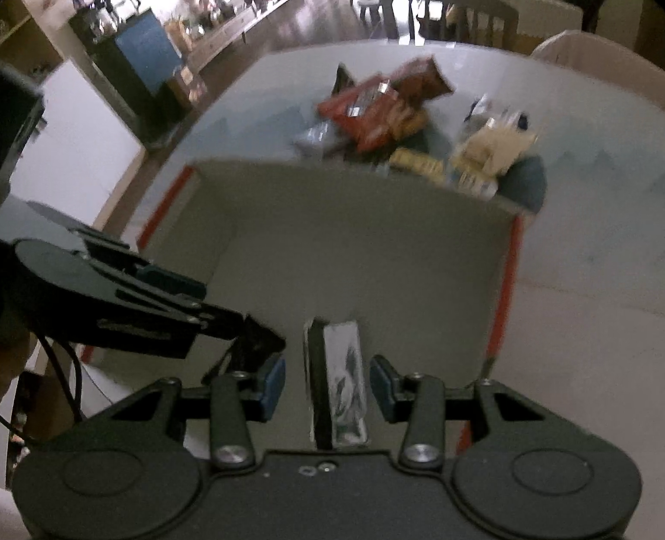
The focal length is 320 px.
Tell me the distance between the camera and pixel (251, 152). I need it in centimeters. No need to be exact. Number only. -> 41
How far into the scene is pixel (241, 501), counting from the camera? I need it in centimeters. No need to be exact. Number only. -> 4
Estimate how far from the lens pixel (522, 247) is. I need it in centimeters. No need to be exact. Number only. -> 27
Tell me how far into the scene pixel (226, 267) sits, measured from the camera. I need it in centimeters. No need to be exact. Number only. -> 32
i need the depth for pixel (549, 139)
I need it in centimeters. No need to be exact. Number only. -> 31
Is pixel (195, 89) at less than 100 centimeters from the camera? (Y/N) -> N
the depth at pixel (184, 250)? I need it in centimeters. No need to be exact. Number only. -> 28
